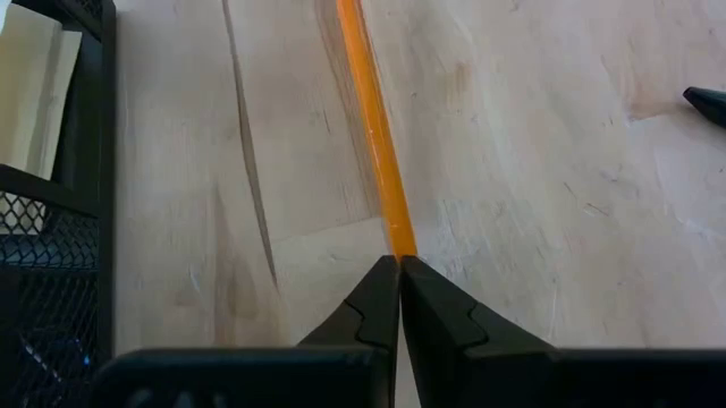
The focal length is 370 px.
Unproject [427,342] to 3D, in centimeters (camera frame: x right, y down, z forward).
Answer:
(1.2, 2.8, 7.5)

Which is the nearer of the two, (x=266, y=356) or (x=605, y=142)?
(x=266, y=356)

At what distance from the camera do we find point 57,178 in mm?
110

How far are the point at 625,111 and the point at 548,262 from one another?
0.060 meters

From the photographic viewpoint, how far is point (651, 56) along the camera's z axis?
0.129 metres

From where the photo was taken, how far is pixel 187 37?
0.132m

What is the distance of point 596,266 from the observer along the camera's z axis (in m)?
0.112

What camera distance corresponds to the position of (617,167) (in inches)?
4.70

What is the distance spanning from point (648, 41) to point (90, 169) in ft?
0.633

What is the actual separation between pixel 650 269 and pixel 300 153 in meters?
0.116

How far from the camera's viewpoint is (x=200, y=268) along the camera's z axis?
113 millimetres

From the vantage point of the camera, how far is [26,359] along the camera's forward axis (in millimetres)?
91

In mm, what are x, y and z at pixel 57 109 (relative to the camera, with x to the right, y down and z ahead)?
(-98, -31, 115)

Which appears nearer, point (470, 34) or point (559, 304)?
point (559, 304)

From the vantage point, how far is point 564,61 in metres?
0.128

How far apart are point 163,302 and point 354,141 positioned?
7.7cm

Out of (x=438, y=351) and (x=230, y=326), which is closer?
(x=438, y=351)
